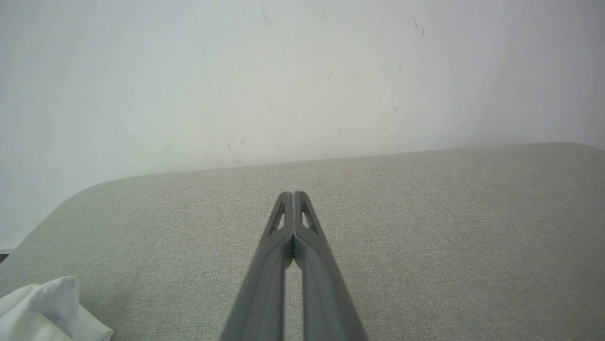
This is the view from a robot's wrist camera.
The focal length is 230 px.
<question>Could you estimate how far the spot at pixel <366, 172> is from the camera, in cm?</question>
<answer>36.8 centimeters</answer>
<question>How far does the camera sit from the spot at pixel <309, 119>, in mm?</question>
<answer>533 millimeters</answer>
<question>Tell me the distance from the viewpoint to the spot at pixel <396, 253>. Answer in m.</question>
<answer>0.237 meters</answer>
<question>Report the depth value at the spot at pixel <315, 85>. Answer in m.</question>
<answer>0.490 meters</answer>
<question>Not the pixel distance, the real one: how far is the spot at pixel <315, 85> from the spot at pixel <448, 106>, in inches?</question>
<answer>12.9 inches</answer>
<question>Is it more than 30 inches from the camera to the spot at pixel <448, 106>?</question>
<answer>no</answer>
